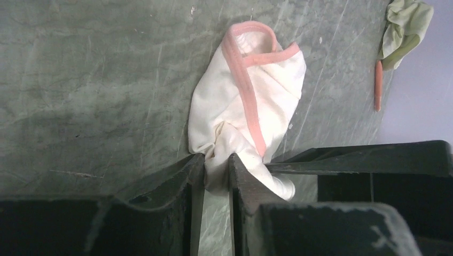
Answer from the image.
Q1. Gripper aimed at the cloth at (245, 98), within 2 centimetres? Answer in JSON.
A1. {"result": false}

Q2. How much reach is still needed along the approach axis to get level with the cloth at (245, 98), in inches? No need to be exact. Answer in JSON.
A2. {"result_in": 1}

